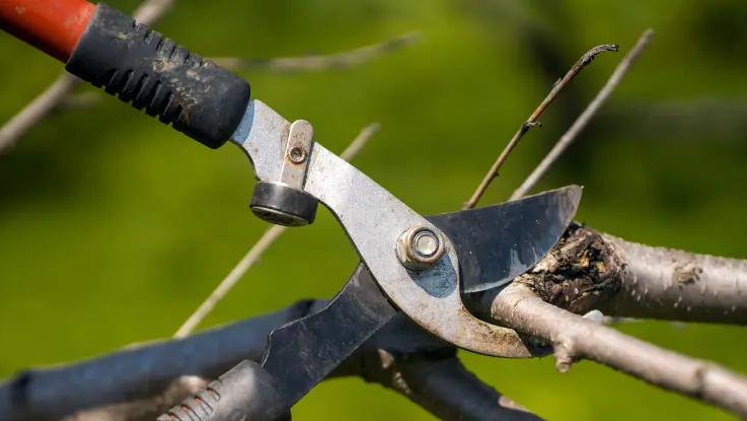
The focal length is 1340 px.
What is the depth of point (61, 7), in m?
0.472
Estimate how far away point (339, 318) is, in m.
0.496
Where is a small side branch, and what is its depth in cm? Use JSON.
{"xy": [318, 59], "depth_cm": 69.5}
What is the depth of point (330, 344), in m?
0.493
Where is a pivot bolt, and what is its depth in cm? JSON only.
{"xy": [420, 248], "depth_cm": 48.8}
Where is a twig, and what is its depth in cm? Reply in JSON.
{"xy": [259, 249], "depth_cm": 58.4}
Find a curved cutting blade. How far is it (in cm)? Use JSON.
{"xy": [507, 234], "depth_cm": 50.6}
